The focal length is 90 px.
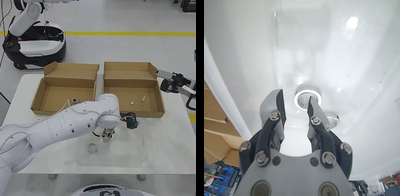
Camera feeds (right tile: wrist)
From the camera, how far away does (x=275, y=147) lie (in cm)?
7.4

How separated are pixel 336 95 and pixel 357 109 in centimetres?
5.8

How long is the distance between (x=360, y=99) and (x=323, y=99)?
0.066 meters

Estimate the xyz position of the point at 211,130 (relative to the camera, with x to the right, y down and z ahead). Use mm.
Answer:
(-179, 66, 153)

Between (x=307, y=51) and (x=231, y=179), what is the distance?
17.306 feet

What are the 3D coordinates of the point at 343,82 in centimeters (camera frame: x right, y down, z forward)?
(6.7, -2.6, 14.8)

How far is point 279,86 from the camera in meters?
0.159

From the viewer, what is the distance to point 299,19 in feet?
0.333

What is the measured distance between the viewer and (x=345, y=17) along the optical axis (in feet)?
0.322

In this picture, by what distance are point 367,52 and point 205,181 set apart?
4312mm

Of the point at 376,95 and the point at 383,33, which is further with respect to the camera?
the point at 376,95

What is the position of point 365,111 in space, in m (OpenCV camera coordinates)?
(0.128, 0.028, 0.185)

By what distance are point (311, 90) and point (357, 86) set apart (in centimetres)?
7.7

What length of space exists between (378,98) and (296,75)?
0.501 ft

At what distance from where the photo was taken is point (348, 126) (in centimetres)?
21.8

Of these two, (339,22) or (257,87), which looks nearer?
(339,22)

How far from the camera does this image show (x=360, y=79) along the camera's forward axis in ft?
0.472

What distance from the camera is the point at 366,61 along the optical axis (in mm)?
127

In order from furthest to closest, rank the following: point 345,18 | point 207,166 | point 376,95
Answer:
point 207,166 > point 376,95 > point 345,18

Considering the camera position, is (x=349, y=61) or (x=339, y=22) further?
(x=349, y=61)

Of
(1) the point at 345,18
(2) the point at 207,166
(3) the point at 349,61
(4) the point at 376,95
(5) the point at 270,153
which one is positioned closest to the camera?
(5) the point at 270,153

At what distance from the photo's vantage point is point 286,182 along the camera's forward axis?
48 mm

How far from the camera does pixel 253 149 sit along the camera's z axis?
6.5cm
